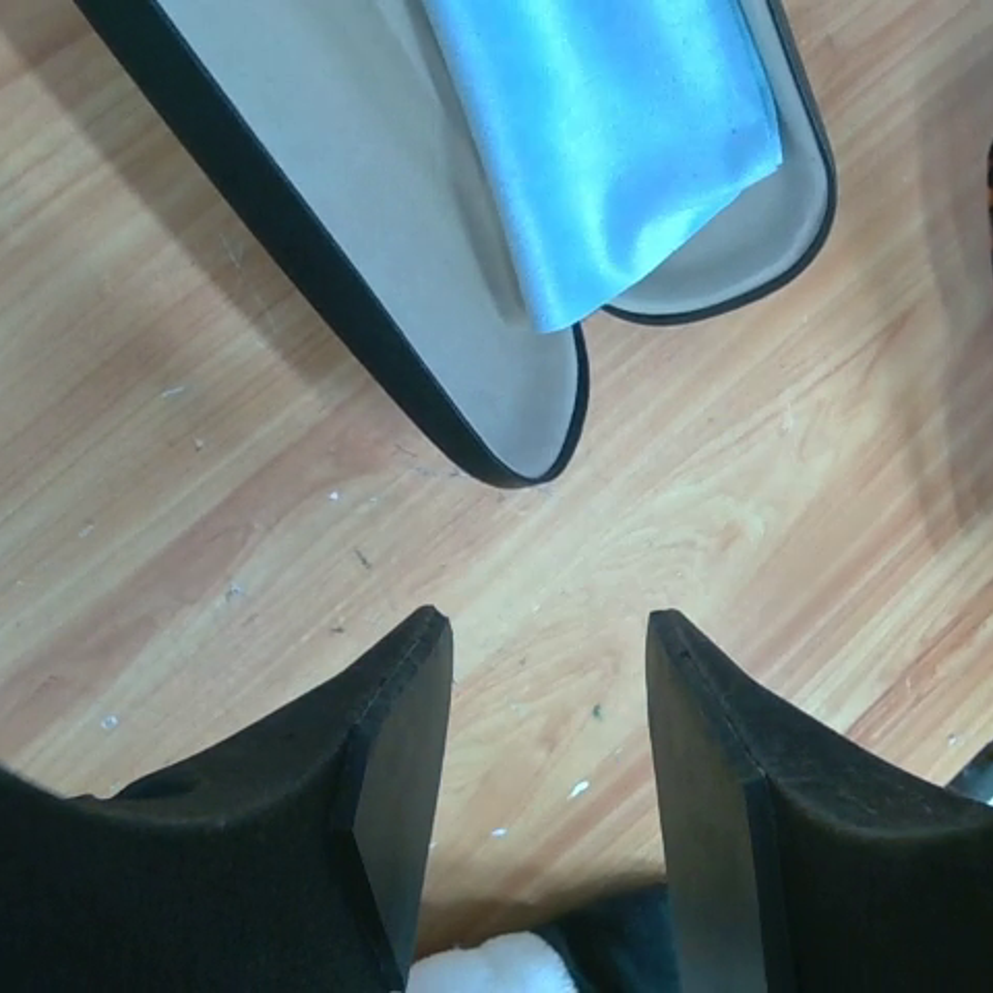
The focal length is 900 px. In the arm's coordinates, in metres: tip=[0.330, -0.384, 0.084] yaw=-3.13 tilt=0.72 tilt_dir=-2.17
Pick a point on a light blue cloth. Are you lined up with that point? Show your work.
Light blue cloth: at (609, 143)
Going straight down, the gripper lands at: (417, 502)
Error right in the picture ≈ 0.031 m
Error up in the picture ≈ 0.078 m
Picture right, in the arm's axes = (cos(yaw), sin(yaw)) = (cos(-3.13), sin(-3.13)) = (-1.000, -0.012)
Picture up, in the arm's axes = (-sin(yaw), cos(yaw)) = (0.012, -1.000)
Move = error right × picture right + error up × picture up = 0.031 × (-1.000, -0.012) + 0.078 × (0.012, -1.000) = (-0.030, -0.078) m
Target = tip + move = (0.330, -0.384) + (-0.030, -0.078) = (0.300, -0.462) m
Length of the move = √((-0.030)² + (-0.078)²) = 0.084 m
Lined up (within 0.02 m)? 0.084 ≥ 0.02, so no
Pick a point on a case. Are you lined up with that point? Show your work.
Case: at (363, 230)
Going straight down, the gripper lands at: (417, 502)
Error right in the picture ≈ -0.022 m
Error up in the picture ≈ 0.061 m
Picture right, in the arm's axes = (cos(yaw), sin(yaw)) = (cos(-3.13), sin(-3.13)) = (-1.000, -0.012)
Picture up, in the arm's axes = (-sin(yaw), cos(yaw)) = (0.012, -1.000)
Move = error right × picture right + error up × picture up = -0.022 × (-1.000, -0.012) + 0.061 × (0.012, -1.000) = (0.023, -0.061) m
Target = tip + move = (0.330, -0.384) + (0.023, -0.061) = (0.353, -0.445) m
Length of the move = √(0.023² + (-0.061)²) = 0.065 m
Lined up (within 0.02 m)? 0.065 ≥ 0.02, so no
